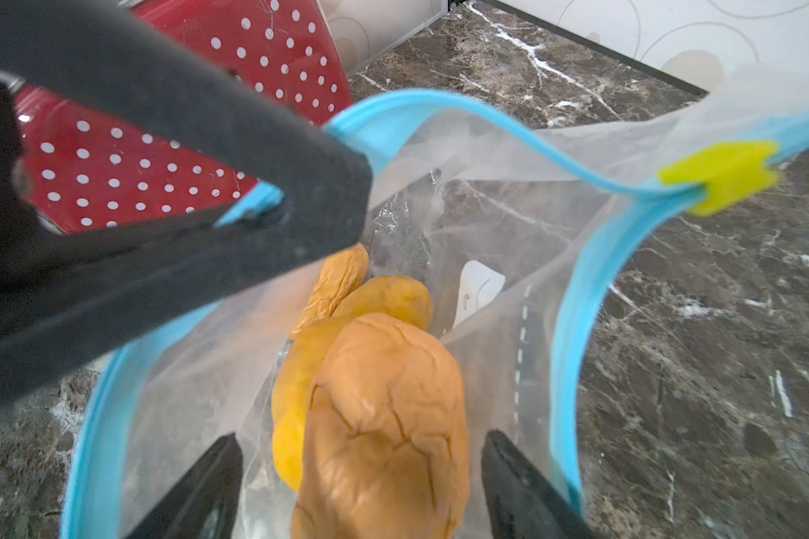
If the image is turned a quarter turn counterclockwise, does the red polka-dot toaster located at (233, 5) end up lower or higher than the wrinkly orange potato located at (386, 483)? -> lower
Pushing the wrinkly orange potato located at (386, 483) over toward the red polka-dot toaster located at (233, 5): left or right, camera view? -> left
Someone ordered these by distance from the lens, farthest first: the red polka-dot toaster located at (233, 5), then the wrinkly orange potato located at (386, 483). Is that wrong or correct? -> correct
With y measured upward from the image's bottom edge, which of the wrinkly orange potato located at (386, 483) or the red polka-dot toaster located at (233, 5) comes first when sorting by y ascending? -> the wrinkly orange potato
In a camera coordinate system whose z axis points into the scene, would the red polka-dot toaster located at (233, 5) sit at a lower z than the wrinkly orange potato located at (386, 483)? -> no
